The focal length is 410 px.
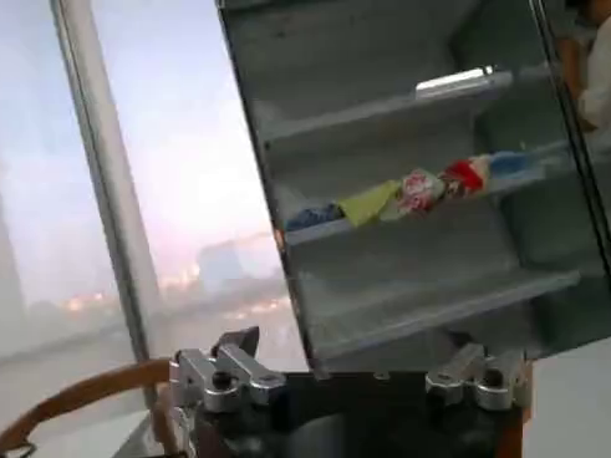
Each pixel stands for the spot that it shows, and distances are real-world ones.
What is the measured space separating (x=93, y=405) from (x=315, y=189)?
4.082 ft

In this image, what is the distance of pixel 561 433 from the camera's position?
0.39 metres

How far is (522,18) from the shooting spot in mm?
1282

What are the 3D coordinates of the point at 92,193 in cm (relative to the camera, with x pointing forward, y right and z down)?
(180.5, -92.0, -15.3)

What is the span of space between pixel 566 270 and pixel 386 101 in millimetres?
860

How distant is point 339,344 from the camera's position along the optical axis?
123.9cm

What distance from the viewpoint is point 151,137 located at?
71.41 inches

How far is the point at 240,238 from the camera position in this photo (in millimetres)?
1801

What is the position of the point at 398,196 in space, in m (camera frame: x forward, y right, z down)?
(1.281, 0.293, -0.103)

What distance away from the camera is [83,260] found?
5.907 ft

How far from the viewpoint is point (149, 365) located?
159.8cm

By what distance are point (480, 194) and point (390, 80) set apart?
2.216ft

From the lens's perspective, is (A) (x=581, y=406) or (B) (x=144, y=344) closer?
(A) (x=581, y=406)

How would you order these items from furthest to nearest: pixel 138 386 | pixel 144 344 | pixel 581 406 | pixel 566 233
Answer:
pixel 144 344 > pixel 138 386 > pixel 566 233 > pixel 581 406

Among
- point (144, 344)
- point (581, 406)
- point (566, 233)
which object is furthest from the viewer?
point (144, 344)

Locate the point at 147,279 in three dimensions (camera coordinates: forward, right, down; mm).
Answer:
(1806, -687, 220)

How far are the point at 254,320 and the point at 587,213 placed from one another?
1303 millimetres

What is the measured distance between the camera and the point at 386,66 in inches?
66.63

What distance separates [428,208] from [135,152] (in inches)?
50.22

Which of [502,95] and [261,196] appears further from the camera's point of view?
[261,196]

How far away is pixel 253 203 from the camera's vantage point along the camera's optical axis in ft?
5.91

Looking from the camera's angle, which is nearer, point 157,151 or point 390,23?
point 390,23

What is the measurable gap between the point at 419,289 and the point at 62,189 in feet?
5.16
